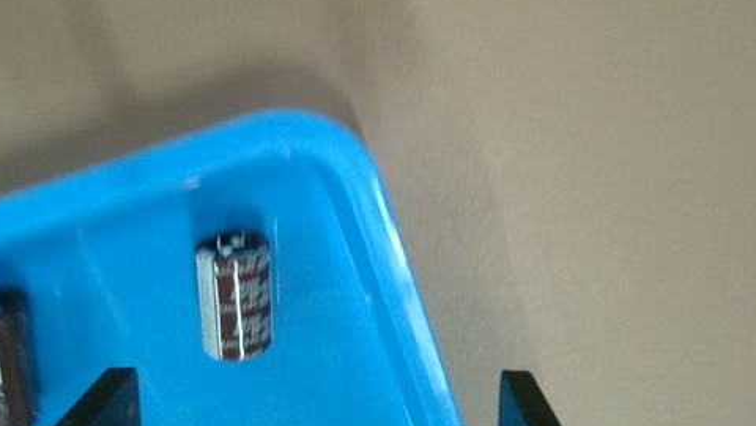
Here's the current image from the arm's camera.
What advance is still needed to bring the fingertips level with the capacitor at pixel (232, 259)? 0.079 m
How much should the claw move across and up or down to aim at the capacitor at pixel (232, 259)? Left: 0.039 m; up: 0.021 m
